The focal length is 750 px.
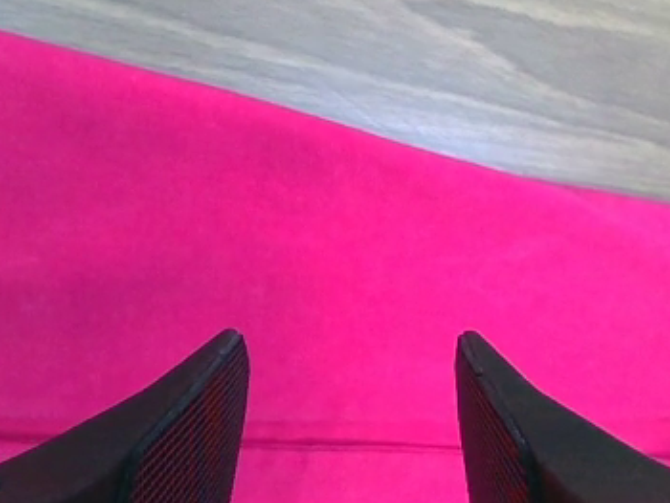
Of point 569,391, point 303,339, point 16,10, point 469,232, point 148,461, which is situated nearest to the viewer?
point 148,461

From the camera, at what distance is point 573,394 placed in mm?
311

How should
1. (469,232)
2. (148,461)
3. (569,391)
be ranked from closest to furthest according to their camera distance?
(148,461), (469,232), (569,391)

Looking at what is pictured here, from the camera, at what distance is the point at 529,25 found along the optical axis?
28.5 centimetres

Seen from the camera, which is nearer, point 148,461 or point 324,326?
point 148,461

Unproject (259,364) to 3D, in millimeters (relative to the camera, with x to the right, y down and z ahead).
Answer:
(-25, 37, 249)

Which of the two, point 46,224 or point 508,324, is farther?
point 508,324

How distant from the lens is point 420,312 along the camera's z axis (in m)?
0.27

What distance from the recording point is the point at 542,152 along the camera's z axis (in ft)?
0.97

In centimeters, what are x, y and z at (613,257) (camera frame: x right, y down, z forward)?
(11.8, 0.2, 31.1)

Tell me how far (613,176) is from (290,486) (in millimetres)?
183

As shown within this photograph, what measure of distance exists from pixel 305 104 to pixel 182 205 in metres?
0.05

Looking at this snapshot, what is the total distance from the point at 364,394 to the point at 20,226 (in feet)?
0.41

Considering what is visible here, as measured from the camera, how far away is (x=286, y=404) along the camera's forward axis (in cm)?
25.4

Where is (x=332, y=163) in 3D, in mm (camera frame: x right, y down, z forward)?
(-1, -29, 251)

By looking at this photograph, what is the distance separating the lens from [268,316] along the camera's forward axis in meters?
0.25

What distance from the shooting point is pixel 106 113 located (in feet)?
0.72

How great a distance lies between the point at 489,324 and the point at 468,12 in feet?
0.39

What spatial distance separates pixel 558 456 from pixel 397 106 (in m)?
0.20

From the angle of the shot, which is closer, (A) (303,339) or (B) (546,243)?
(A) (303,339)

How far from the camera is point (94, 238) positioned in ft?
0.73

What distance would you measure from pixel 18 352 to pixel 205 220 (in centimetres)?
6.6

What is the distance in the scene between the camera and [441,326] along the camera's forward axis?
27.9 centimetres
